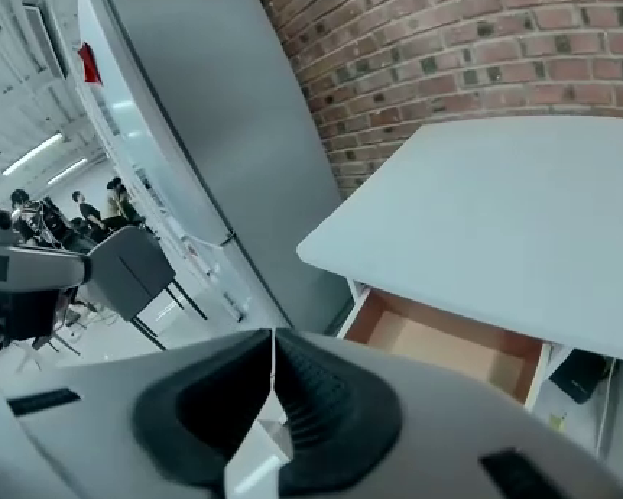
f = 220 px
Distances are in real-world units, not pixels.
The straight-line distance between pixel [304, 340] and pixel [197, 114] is 58.8 cm.
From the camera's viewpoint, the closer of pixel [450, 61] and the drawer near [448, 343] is the drawer near [448, 343].
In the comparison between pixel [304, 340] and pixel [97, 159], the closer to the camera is pixel [304, 340].
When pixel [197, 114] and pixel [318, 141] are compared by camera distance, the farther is pixel [318, 141].
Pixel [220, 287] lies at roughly 115.2 cm from the camera.
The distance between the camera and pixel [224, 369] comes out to 7.2 cm.
